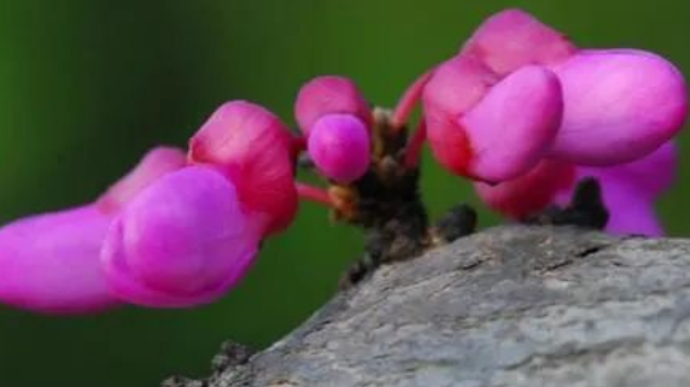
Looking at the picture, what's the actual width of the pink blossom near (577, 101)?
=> 6mm
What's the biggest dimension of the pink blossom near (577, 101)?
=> 12mm
